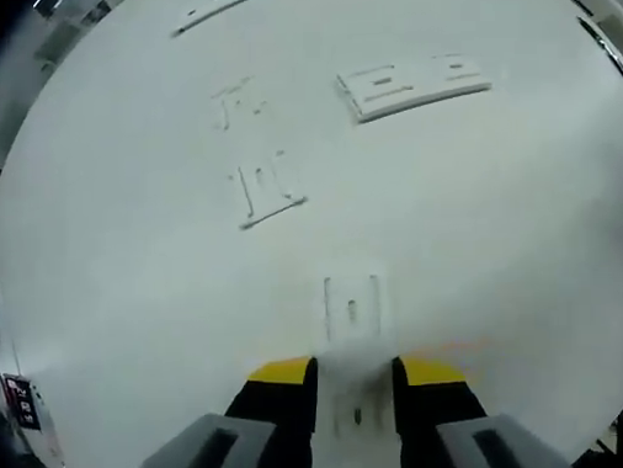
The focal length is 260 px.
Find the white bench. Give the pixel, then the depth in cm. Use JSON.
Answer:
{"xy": [539, 282], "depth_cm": 11.3}

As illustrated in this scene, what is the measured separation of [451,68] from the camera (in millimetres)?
145

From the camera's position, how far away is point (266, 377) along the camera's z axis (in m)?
0.094

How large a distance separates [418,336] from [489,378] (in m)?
0.057

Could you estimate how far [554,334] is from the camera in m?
0.104

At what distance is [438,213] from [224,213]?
125 millimetres

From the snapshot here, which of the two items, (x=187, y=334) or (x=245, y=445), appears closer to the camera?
(x=245, y=445)

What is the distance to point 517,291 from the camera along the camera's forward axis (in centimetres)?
11.6

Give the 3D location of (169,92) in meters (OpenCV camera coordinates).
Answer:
(-0.136, -0.129, 0.189)

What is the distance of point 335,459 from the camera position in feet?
0.381

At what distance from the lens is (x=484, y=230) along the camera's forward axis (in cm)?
12.6

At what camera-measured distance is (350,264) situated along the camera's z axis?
0.446ft

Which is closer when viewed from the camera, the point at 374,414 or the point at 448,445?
the point at 448,445

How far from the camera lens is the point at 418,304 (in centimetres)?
12.6

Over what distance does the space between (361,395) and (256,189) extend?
0.133 metres

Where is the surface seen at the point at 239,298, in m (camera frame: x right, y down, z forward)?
(-0.042, 0.036, 0.144)

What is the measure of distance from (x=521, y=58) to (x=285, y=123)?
0.230m

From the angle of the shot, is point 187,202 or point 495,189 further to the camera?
point 187,202
